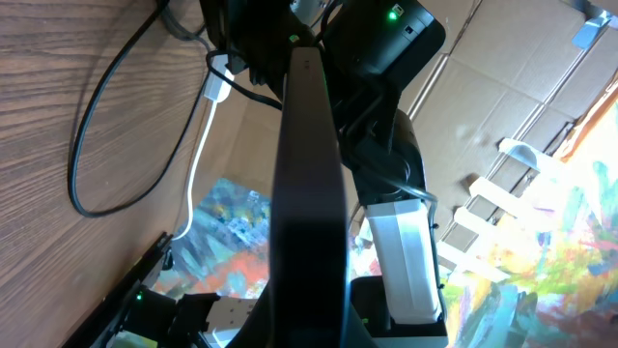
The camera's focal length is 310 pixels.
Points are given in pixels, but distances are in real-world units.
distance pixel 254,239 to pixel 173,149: 28 inches
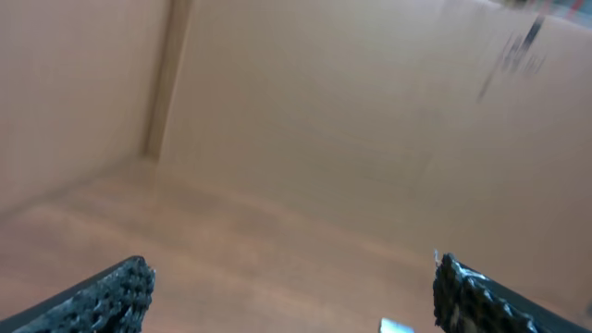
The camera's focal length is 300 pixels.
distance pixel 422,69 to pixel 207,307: 31 inches
